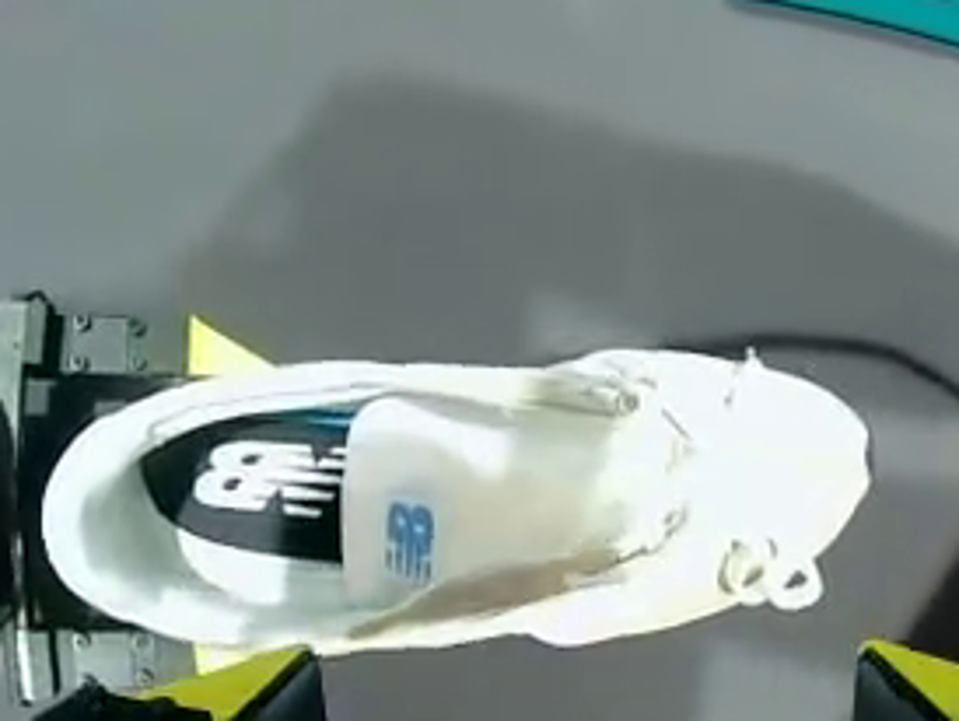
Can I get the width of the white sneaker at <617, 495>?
~8cm.

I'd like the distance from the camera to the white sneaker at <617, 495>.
~22cm.

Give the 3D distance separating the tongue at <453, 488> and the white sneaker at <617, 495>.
~5cm.

